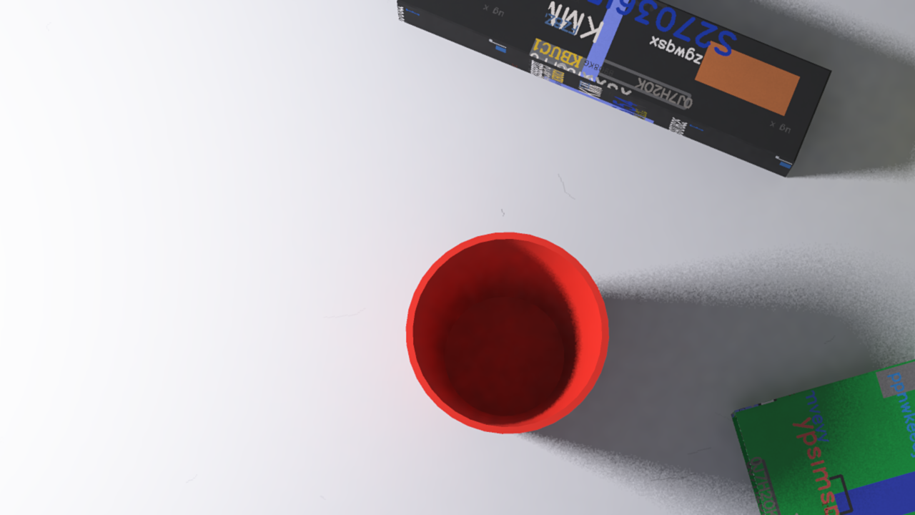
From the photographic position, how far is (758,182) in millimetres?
1423

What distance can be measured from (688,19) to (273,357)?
0.246m

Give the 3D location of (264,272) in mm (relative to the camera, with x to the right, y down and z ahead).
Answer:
(-90, 7, 1418)

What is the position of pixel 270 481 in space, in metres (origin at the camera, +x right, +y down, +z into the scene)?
(-0.086, 0.103, 1.404)

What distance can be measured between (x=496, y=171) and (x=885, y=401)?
0.208m

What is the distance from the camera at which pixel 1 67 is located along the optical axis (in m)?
1.432

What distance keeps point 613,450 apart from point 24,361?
27.5 cm

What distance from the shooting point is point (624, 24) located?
139.2cm

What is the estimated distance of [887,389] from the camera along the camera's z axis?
4.556ft

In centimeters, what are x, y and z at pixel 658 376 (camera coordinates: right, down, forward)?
(9.2, 5.5, 141.1)

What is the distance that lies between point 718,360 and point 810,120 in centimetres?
11.9

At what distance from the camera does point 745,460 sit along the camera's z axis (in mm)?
1404

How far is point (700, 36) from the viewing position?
1391 millimetres

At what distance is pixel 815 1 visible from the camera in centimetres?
143.5

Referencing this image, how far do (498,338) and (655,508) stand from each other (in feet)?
0.347

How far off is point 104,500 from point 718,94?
0.337 meters

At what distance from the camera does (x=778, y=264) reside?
1.418 metres

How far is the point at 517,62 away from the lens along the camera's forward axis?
1.417 meters
